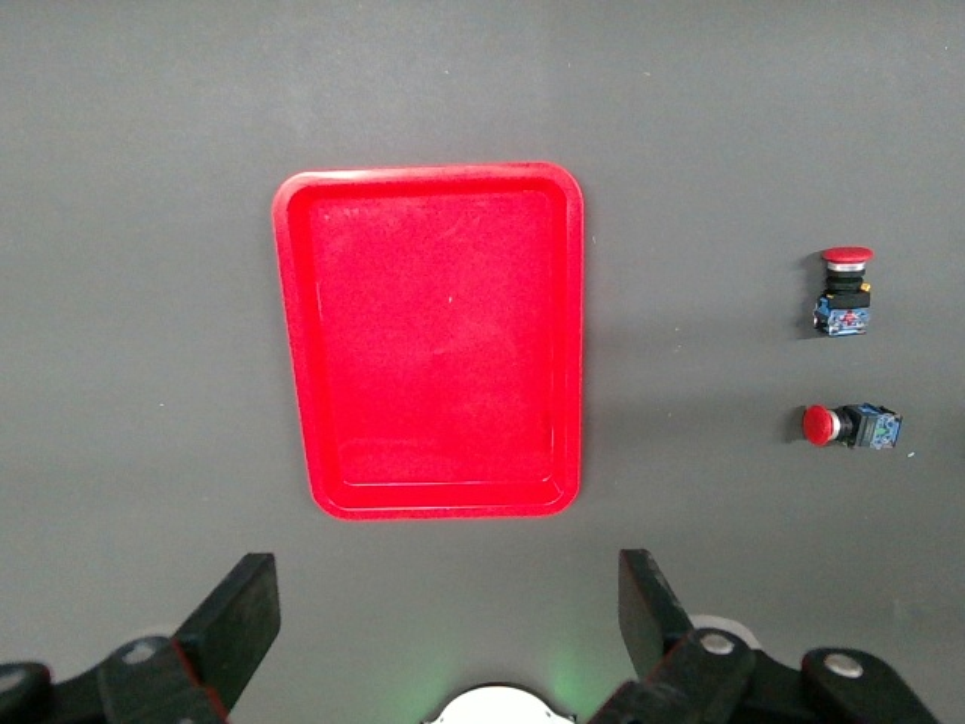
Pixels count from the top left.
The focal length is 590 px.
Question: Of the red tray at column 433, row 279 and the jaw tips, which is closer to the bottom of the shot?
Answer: the jaw tips

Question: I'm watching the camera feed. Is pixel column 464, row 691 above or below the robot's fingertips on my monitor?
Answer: below

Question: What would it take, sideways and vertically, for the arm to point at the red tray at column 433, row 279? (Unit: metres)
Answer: 0.040 metres left; 0.110 metres up

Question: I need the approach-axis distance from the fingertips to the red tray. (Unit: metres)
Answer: about 0.385 metres

